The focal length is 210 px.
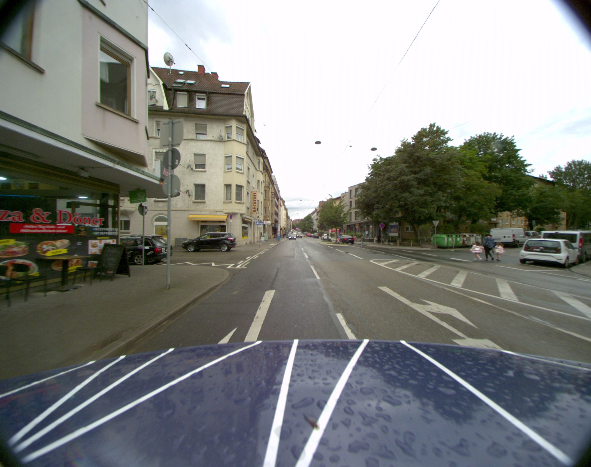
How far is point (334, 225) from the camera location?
26486 millimetres

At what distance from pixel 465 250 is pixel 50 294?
29266mm

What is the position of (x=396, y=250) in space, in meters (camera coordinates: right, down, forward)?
(10.15, 1.51, 21.18)

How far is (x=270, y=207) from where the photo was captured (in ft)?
138

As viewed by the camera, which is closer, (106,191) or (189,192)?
(106,191)

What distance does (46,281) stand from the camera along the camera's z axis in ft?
15.8

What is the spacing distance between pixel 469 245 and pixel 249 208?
26.0 meters

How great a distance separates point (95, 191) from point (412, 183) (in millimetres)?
27177

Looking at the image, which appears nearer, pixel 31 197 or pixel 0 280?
pixel 0 280

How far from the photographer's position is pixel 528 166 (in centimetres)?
3763

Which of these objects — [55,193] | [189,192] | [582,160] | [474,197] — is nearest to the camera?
[55,193]

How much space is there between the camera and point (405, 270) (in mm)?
9199

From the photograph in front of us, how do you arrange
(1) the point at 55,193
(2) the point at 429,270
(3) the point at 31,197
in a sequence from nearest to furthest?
1. (1) the point at 55,193
2. (3) the point at 31,197
3. (2) the point at 429,270

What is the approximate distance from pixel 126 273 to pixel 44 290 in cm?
171

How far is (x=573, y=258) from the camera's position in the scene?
36.8 ft

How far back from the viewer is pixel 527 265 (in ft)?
38.8

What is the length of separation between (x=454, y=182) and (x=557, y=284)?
20107 millimetres

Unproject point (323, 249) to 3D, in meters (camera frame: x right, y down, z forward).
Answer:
(2.73, 1.37, 21.02)

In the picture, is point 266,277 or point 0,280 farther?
point 266,277

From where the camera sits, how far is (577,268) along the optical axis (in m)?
11.5

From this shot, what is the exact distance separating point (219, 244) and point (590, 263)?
84.8 ft

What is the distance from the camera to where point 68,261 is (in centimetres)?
530

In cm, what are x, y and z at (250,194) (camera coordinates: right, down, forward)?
(-597, -534, 2704)
